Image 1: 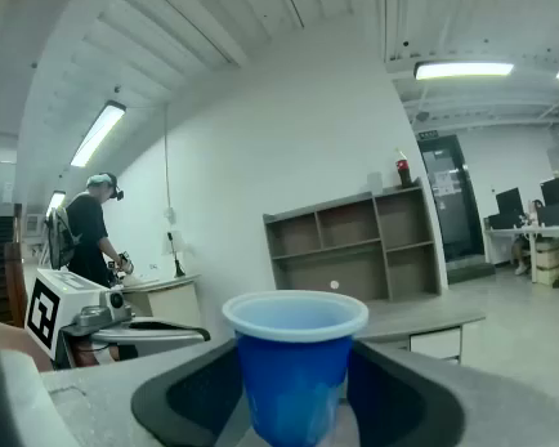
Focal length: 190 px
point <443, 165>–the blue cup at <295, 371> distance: 431 centimetres.
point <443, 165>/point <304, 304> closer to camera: Point <304, 304>.
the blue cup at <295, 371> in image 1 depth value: 6 centimetres.
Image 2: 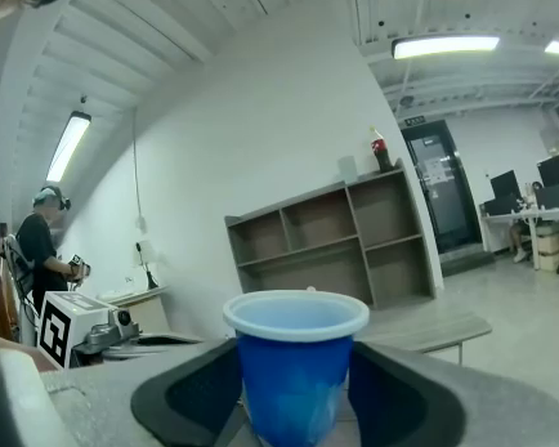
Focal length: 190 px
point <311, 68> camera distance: 99 centimetres.
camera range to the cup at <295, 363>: 6 centimetres.
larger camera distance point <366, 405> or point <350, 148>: Point <350, 148>.
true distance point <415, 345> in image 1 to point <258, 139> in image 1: 147 centimetres.
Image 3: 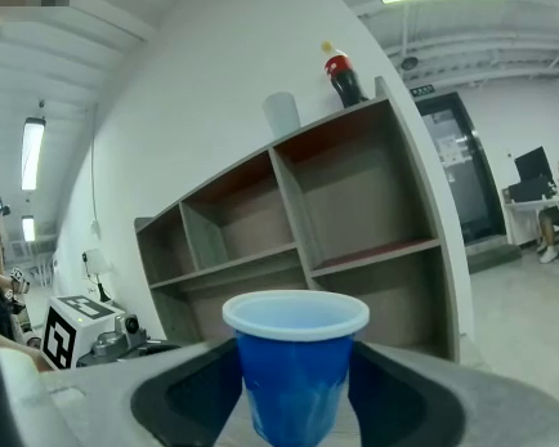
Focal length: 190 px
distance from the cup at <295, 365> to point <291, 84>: 65 centimetres.
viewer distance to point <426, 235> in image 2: 75 centimetres.
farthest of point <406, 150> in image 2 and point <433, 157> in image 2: Point <433, 157> in image 2.
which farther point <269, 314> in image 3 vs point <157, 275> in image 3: Point <157, 275> in image 3.
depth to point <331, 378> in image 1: 7 centimetres.
